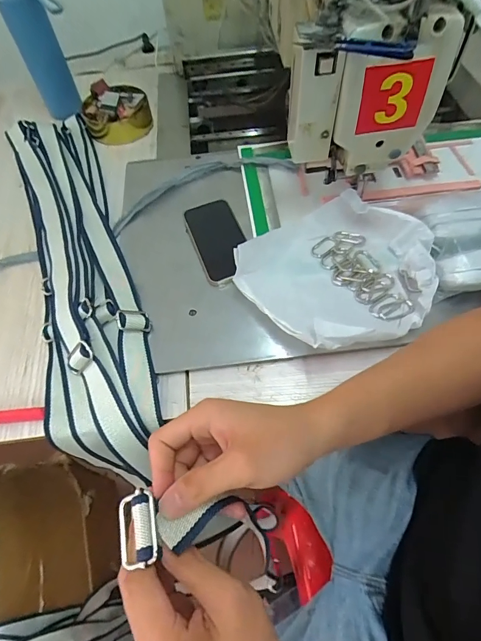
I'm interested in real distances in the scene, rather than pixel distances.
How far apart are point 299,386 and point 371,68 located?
336mm

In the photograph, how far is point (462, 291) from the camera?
462 mm

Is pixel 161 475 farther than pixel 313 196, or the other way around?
pixel 313 196

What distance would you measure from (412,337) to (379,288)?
7.7 centimetres

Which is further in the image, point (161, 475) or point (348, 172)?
point (348, 172)

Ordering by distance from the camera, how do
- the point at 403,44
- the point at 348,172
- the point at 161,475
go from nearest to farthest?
the point at 161,475
the point at 403,44
the point at 348,172

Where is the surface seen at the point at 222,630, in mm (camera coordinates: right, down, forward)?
(-12, 202, 244)

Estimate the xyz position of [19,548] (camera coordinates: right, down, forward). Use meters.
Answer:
(-0.409, 0.423, 0.696)

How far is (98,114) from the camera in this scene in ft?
2.12

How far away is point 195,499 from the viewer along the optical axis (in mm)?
265

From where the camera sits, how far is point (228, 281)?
50.0cm

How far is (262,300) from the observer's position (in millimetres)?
463

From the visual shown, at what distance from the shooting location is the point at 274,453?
0.910 feet

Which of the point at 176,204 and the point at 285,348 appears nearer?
the point at 285,348

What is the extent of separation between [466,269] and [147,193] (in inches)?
17.86

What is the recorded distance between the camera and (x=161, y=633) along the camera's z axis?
0.23 metres

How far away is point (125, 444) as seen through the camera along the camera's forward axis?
42.3 cm

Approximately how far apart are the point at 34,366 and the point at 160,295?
0.596ft

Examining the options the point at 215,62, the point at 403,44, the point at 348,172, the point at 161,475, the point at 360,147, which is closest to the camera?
the point at 161,475

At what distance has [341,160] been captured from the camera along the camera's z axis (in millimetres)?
485

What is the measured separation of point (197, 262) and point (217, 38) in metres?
0.51

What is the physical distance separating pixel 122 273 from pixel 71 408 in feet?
0.61

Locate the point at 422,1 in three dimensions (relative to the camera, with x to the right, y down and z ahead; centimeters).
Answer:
(15.9, -28.0, 32.8)
